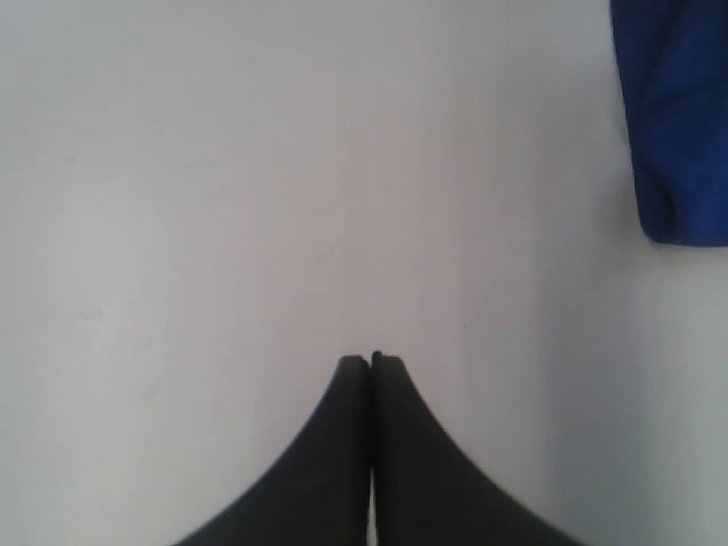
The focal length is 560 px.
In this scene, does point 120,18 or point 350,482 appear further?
point 120,18

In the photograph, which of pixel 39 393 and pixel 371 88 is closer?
pixel 39 393

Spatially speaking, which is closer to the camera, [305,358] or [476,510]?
[476,510]

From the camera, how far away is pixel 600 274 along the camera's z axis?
0.34m

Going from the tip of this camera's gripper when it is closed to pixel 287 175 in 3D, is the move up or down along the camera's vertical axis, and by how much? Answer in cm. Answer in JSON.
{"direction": "up", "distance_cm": 7.4}

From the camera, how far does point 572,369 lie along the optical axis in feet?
1.07

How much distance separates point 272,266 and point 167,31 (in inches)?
6.06

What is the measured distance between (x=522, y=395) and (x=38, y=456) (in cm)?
25.7

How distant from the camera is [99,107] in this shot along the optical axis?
32.1 cm

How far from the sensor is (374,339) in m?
0.32

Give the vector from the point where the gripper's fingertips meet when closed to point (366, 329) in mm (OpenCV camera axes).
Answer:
(1, 14, 197)

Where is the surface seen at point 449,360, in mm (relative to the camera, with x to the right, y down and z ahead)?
(50, 64, 319)

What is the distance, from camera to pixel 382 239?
1.075 ft

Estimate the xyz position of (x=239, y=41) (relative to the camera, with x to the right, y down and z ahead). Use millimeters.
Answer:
(-74, -124, 338)

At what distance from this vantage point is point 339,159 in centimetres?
33.3

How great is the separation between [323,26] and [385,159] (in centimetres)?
9.2

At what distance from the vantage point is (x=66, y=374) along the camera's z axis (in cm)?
29.3

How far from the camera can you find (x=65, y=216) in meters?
0.31

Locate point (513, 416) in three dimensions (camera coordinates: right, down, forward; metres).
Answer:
(0.085, 0.095, 0.317)

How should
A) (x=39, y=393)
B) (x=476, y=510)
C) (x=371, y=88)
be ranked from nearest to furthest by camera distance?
(x=476, y=510)
(x=39, y=393)
(x=371, y=88)

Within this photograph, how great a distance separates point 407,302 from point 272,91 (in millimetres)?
149

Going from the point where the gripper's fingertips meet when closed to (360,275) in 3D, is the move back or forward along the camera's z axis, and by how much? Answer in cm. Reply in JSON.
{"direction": "forward", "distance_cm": 20.2}

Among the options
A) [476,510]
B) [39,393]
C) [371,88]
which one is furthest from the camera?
[371,88]

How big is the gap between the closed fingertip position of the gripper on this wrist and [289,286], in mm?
201

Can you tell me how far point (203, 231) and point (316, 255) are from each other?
65 mm

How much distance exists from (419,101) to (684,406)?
9.35 inches

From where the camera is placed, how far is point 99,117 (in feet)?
1.05
